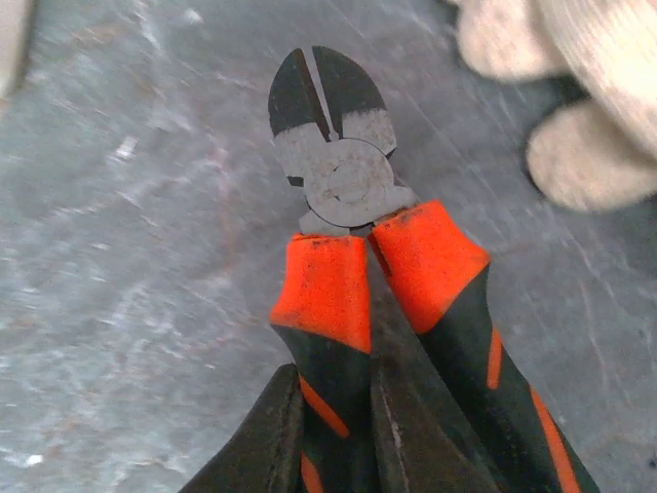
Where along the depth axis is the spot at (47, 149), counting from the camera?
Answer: 12.5 cm.
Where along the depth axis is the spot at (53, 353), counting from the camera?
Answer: 11.7 cm.
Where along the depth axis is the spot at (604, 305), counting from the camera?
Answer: 9.8 cm.
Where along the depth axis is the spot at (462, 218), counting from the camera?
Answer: 10.5 cm.
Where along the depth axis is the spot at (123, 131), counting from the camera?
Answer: 12.2 cm.
